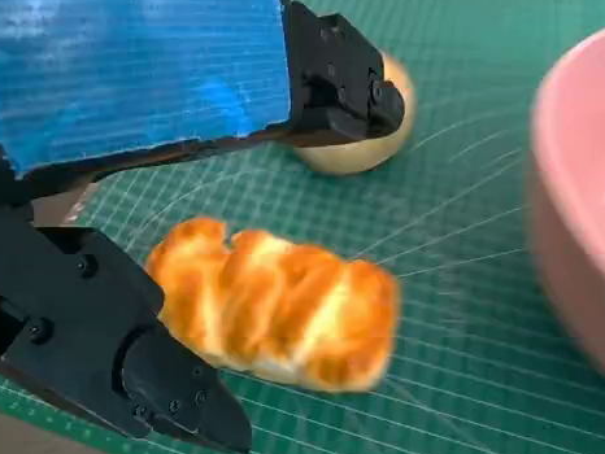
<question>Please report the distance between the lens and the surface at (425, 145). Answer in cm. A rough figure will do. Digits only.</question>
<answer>30</answer>
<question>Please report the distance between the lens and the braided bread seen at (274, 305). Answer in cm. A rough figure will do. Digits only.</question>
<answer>20</answer>
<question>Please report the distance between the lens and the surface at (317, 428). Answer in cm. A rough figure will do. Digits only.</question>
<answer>21</answer>
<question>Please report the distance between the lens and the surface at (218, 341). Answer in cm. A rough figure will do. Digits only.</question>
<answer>20</answer>
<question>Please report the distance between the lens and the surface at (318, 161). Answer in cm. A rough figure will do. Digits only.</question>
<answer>28</answer>
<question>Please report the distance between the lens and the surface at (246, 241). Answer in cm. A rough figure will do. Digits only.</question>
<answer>21</answer>
